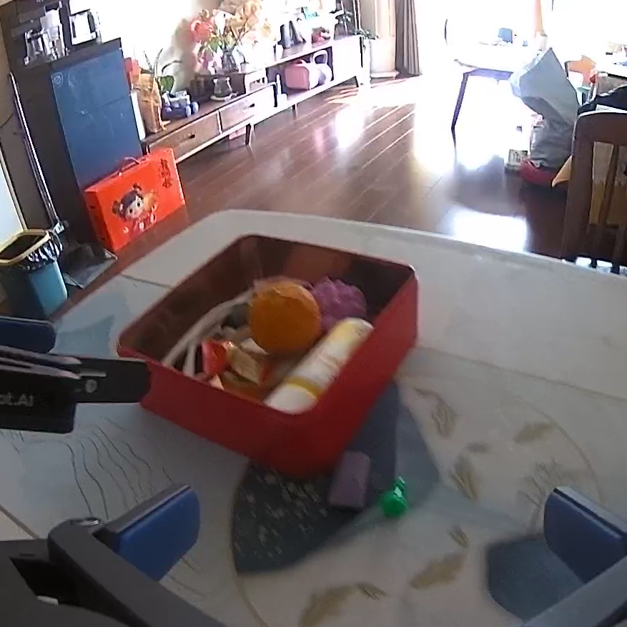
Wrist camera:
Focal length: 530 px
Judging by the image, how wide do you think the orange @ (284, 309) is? Somewhere near 5.1cm.
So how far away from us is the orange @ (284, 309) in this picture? I'd say 36.7cm.
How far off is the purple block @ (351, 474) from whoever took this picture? The purple block @ (351, 474) sits about 33.7cm away.
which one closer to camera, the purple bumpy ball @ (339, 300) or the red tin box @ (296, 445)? The red tin box is closest.
